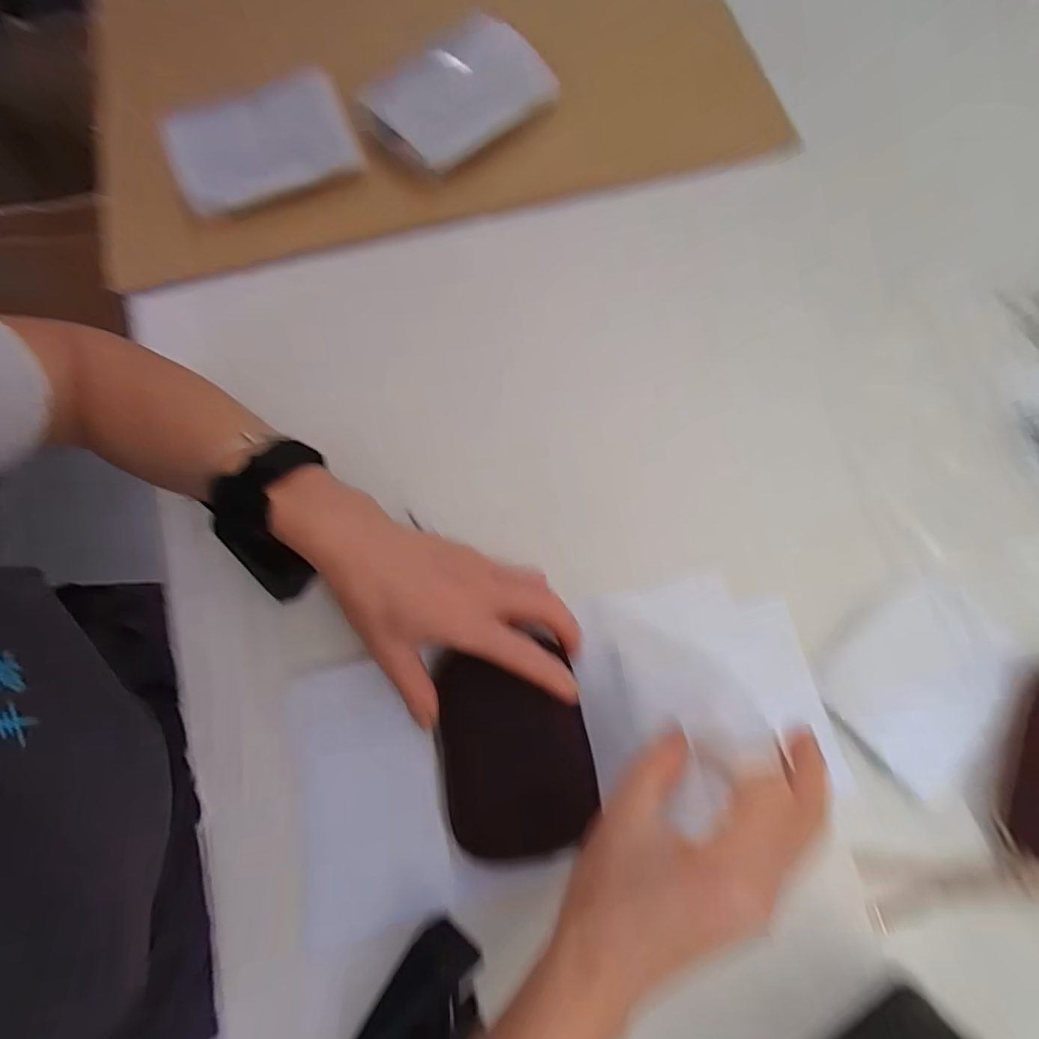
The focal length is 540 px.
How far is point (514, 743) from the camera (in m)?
0.29
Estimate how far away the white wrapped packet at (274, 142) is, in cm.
45.1
